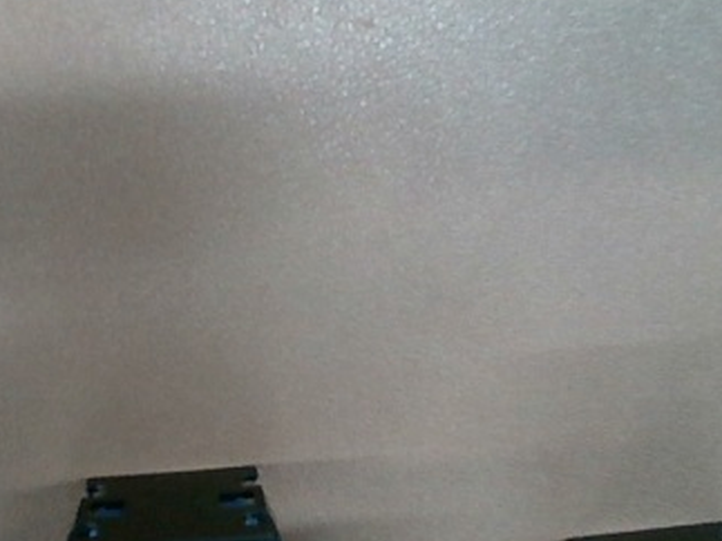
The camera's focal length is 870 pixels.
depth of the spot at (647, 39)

I'd say 155 mm.

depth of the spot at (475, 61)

I'd say 150 mm.

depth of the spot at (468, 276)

I'd say 158 mm.

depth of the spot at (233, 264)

I'd say 149 mm.

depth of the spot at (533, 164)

I'd say 156 mm.

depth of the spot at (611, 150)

I'd say 158 mm.

